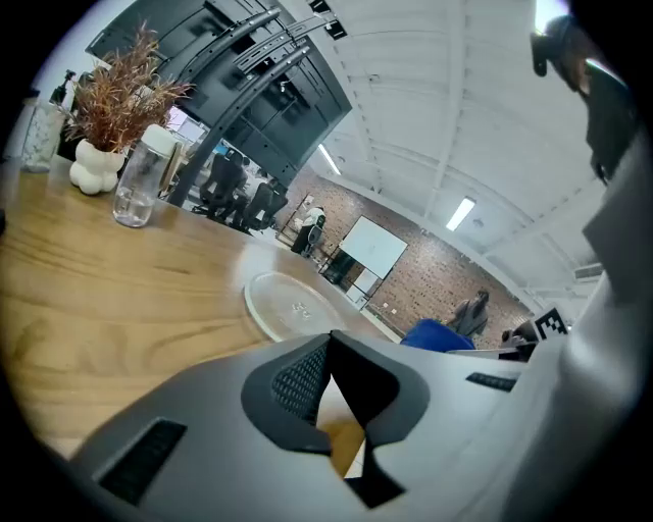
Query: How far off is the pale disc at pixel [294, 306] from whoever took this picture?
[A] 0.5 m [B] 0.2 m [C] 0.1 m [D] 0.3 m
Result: [D] 0.3 m
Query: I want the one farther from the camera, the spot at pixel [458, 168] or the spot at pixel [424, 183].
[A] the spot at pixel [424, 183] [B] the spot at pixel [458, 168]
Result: [A] the spot at pixel [424, 183]
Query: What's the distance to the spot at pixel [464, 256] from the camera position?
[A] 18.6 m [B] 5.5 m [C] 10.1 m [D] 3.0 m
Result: [D] 3.0 m
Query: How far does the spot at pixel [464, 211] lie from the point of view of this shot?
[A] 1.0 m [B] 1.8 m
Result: [B] 1.8 m
